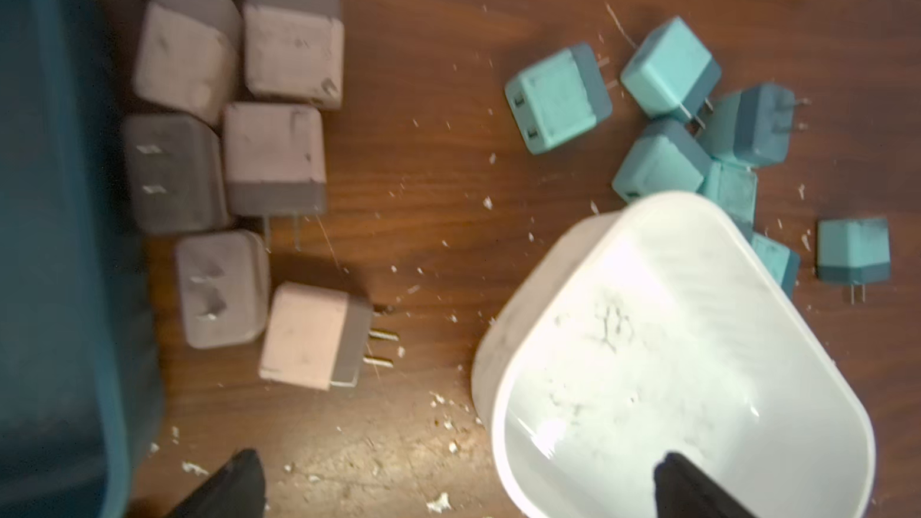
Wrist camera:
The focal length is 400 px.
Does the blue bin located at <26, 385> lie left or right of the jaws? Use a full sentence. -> To line up with the blue bin located at <26, 385>, the gripper must shift left.
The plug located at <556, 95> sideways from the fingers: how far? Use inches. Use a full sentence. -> The lateral move that lines the hand up with the plug located at <556, 95> is 2.2in right.
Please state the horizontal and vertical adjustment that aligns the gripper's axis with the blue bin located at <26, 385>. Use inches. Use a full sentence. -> The alignment correction needed for the blue bin located at <26, 385> in the end effector's frame is 7.2in left and 1.9in down.
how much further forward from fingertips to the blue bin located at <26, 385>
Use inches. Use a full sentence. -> Counting only the direction the gripper points, the blue bin located at <26, 385> is ahead of the jaw tips by 2.3in.
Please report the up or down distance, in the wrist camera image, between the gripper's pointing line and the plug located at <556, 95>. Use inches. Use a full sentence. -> Seen from the wrist camera, the plug located at <556, 95> sits off the gripper axis vertically, at 1.9in up.
